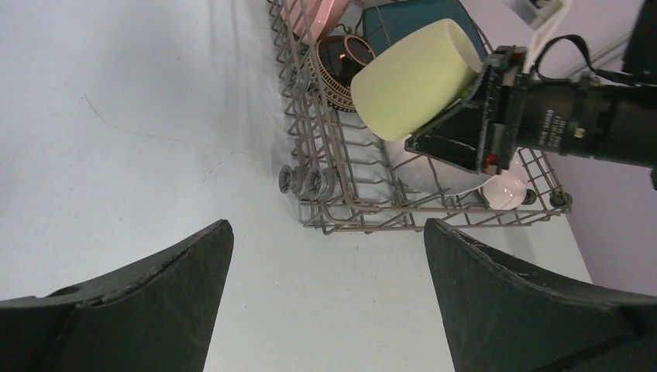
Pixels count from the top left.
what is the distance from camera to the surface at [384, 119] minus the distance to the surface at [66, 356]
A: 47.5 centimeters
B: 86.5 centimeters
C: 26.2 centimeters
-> C
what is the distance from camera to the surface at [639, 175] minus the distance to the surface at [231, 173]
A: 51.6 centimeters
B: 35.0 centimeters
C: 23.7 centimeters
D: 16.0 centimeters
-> B
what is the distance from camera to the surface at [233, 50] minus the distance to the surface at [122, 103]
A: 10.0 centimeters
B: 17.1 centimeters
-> A
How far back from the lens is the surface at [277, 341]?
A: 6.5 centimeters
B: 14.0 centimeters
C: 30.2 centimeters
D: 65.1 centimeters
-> C
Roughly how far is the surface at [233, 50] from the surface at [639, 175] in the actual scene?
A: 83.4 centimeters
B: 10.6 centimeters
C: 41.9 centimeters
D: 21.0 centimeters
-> A
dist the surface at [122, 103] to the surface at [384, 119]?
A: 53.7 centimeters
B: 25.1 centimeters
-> B
